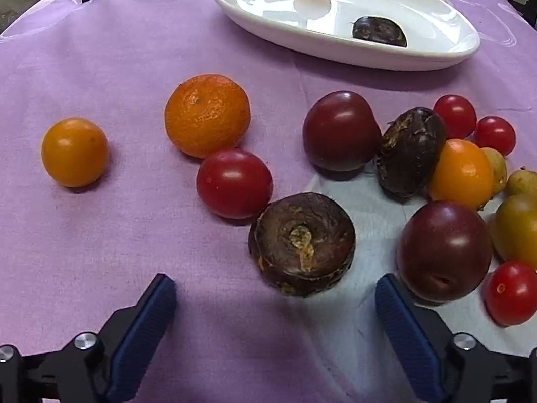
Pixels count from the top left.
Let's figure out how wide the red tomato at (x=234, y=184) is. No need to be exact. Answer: That'd be about 3 cm.
